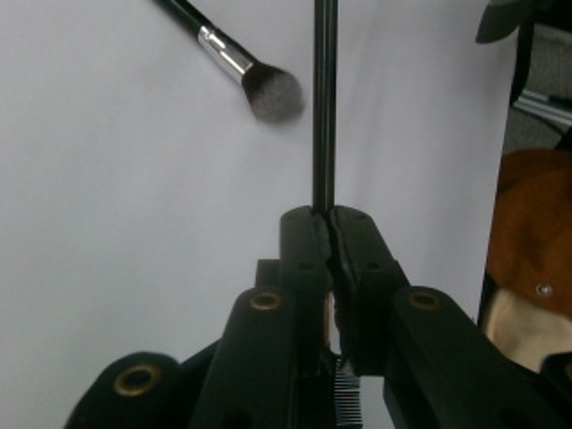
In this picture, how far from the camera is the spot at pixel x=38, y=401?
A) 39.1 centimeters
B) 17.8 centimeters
B) 17.8 centimeters
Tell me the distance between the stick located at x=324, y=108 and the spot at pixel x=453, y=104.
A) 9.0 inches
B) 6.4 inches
A) 9.0 inches
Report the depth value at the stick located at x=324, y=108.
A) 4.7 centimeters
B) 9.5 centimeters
B) 9.5 centimeters
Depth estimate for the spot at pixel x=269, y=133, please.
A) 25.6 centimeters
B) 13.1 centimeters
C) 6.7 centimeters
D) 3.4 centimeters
A) 25.6 centimeters
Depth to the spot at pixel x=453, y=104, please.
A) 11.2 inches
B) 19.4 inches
A) 11.2 inches
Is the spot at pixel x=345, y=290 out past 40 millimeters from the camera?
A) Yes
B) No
A) Yes
